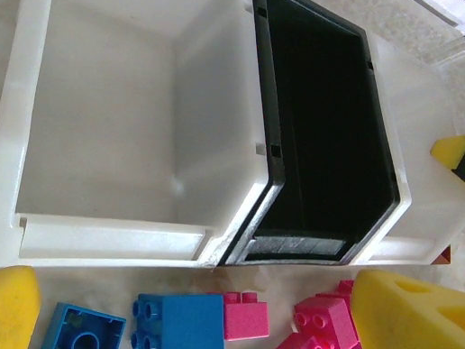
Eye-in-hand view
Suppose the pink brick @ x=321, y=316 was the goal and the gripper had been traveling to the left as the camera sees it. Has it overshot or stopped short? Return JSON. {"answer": "overshot"}
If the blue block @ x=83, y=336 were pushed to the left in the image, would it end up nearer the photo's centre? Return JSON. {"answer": "no"}
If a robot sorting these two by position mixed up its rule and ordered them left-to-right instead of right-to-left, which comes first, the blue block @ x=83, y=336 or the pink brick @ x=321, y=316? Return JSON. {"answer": "the blue block"}
